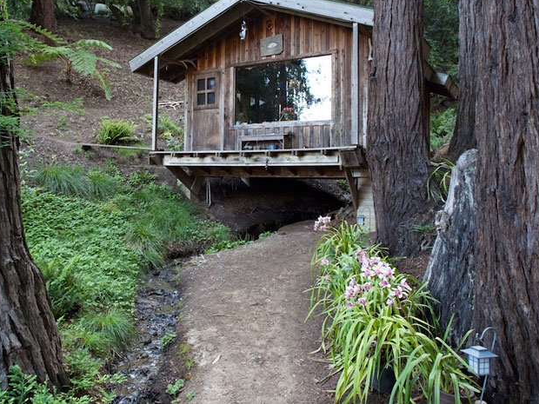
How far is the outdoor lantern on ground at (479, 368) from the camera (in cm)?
215.8
